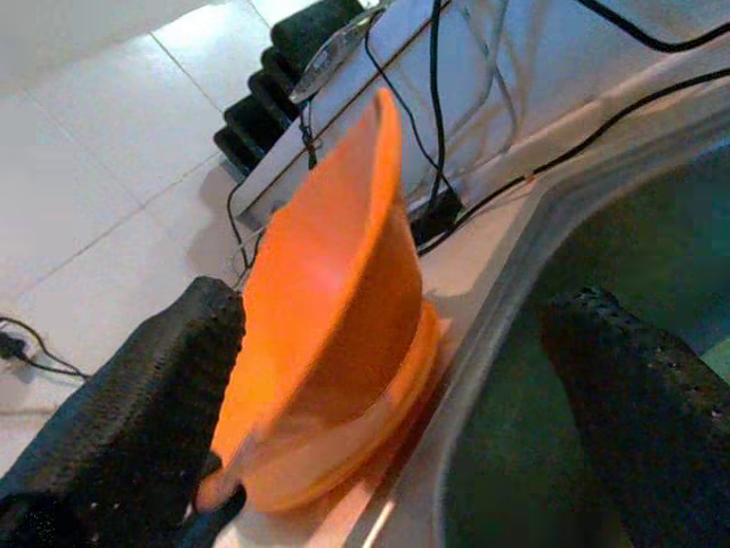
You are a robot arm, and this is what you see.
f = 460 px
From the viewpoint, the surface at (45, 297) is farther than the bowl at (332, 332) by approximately 641 mm.
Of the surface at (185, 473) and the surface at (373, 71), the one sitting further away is the surface at (373, 71).
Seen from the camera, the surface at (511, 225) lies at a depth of 456 mm.
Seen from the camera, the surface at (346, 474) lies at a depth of 288 mm.
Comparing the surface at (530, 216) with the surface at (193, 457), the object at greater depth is the surface at (530, 216).
